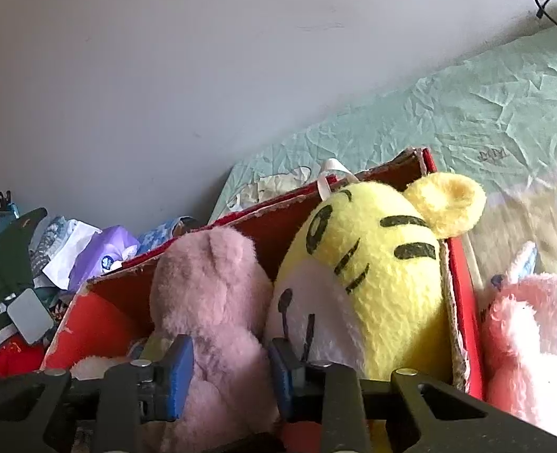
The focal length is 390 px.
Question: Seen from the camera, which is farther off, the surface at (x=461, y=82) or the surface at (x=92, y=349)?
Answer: surface at (x=461, y=82)

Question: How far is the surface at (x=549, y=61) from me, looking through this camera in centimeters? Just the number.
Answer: 36.1

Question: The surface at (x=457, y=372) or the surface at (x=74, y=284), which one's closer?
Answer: surface at (x=457, y=372)

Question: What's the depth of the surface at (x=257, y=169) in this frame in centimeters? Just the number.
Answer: 58.7

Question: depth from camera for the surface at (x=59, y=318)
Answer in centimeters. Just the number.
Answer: 56.9

